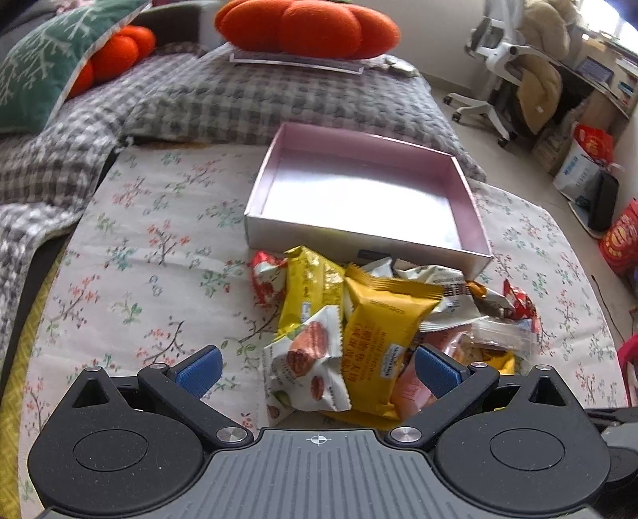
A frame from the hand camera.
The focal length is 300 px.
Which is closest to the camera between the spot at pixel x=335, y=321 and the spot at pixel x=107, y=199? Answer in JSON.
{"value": "spot at pixel x=335, y=321"}

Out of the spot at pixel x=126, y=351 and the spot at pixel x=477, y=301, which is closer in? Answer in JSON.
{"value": "spot at pixel x=126, y=351"}

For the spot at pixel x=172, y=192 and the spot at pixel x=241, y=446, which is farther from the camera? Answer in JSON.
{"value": "spot at pixel x=172, y=192"}

